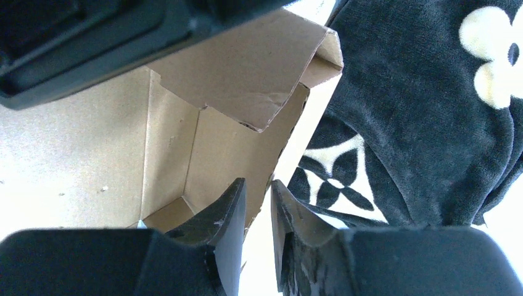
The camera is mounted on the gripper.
<question>Suppose the photo fades out column by column, beginning on the right. Is the box at (129, 152) gone before the middle of the picture?
A) yes B) no</question>
<answer>B</answer>
<question>Suppose the box at (129, 152) and a cup placed at the exact middle of the image trade positions. Which way does the box at (129, 152) travel, right or left?
A) right B) left</question>
<answer>A</answer>
